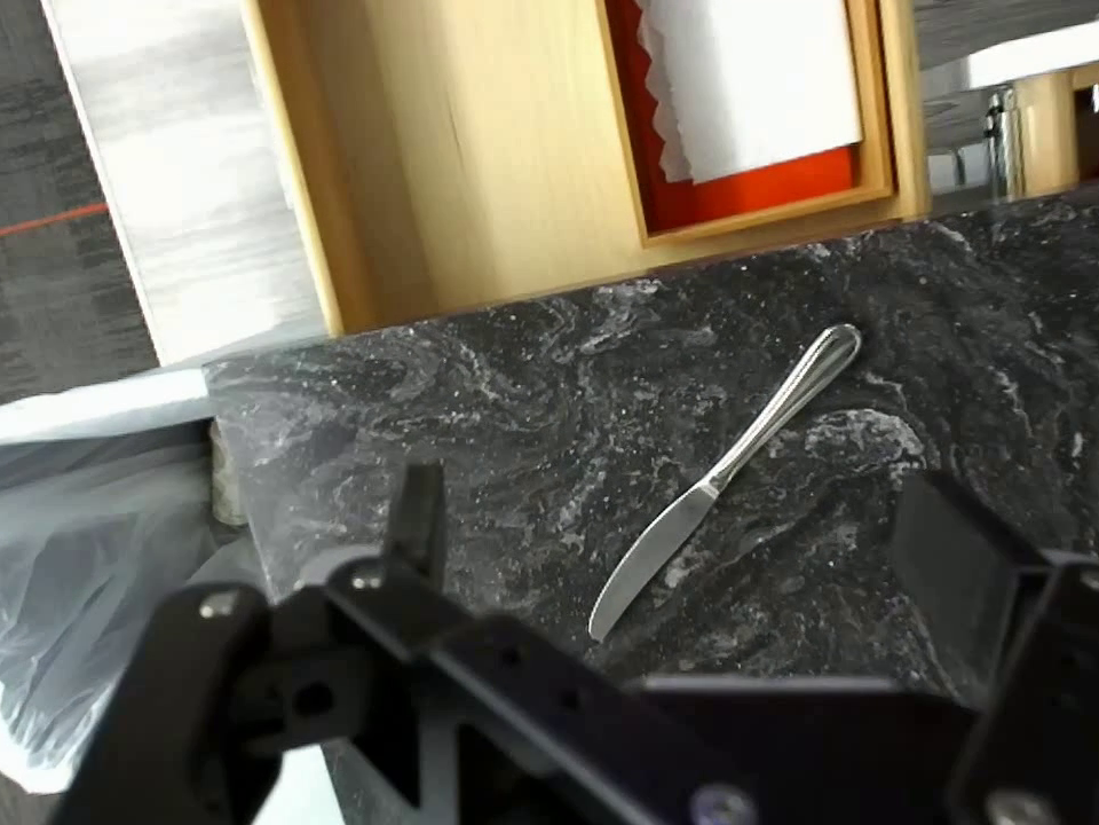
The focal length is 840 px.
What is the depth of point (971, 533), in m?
0.135
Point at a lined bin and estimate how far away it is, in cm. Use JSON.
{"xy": [66, 573], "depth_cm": 88.7}
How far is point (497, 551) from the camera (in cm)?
50.3
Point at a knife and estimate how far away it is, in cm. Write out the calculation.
Pixel: (662, 543)
Edges: (588, 623), (855, 327)
Apparent span = √((855 − 588)² + (623 − 327)²) = 399 px
True span ≈ 22.5 cm
Distance from the camera = focal length × true span ÷ apparent span = 840 × 22.5 ÷ 399 = 47.4 cm
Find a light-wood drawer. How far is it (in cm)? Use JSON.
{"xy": [465, 150], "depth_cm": 59.3}
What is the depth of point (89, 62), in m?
1.338
